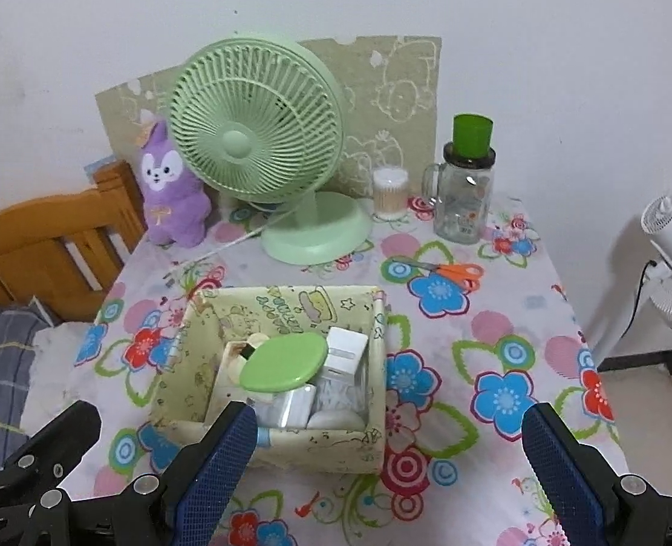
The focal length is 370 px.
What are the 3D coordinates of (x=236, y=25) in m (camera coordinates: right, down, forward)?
(-0.164, -0.376, 0.465)

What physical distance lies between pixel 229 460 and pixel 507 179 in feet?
2.17

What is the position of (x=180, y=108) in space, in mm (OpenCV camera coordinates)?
(-180, -186, 368)

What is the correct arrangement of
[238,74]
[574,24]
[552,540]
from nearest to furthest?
[552,540] < [238,74] < [574,24]

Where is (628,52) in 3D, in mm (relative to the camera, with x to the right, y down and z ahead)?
(464, -393, 399)

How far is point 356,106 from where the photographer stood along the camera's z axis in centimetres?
55.3

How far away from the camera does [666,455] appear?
0.77 m

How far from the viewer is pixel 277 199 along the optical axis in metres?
0.47

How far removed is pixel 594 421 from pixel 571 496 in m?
0.34

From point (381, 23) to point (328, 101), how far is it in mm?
233

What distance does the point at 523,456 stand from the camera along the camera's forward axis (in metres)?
0.30

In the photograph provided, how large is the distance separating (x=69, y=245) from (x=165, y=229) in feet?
1.33

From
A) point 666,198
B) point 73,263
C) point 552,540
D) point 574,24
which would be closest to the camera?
point 552,540

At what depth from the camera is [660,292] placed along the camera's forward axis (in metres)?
0.53

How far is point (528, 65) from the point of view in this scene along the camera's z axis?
46.5cm

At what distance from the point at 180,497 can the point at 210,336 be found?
1.108ft

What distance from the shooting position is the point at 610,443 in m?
0.28

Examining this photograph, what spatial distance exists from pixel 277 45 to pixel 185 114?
0.408ft

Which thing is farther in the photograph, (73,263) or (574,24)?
(73,263)

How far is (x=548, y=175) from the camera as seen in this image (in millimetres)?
593

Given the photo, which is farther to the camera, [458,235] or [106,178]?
[106,178]

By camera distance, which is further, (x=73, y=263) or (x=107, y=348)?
(x=73, y=263)

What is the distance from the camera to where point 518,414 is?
33.3 cm
